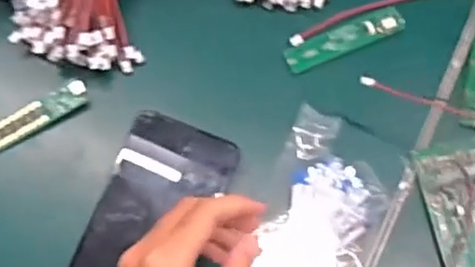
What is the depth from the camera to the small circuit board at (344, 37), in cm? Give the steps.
Opposite edges: (285, 63), (402, 15)
True size parallel to the image plane ≈ 8.6 cm
Size in pixels = √((402 − 285)² + (63 − 15)²) = 126 px
Focal length ≈ 610 px
Distance = focal length × true size ÷ size in pixels = 610 × 8.6 ÷ 126 = 41.6 cm
